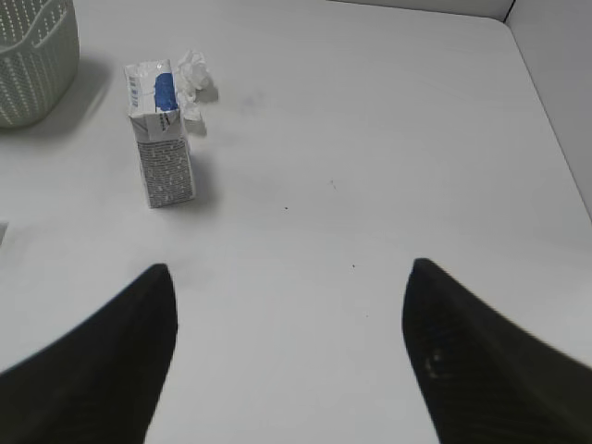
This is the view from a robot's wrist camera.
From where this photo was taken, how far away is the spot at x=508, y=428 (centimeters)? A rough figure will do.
7
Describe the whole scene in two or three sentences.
A mostly empty white tabletop is seen from above, with two dark gripper fingers reaching in from the bottom edge. A small carton with printed sides and a blue patch lies toward the left, next to a crumpled whitish piece of something. Part of a woven-looking grey basket is visible in the top left corner.
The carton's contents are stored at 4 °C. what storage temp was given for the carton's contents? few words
4 °C
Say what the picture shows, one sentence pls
A gripper's two dark fingers over a white table that has a small printed carton, a crumpled whitish scrap and part of a grey basket on it.
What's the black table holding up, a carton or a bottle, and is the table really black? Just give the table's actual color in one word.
White
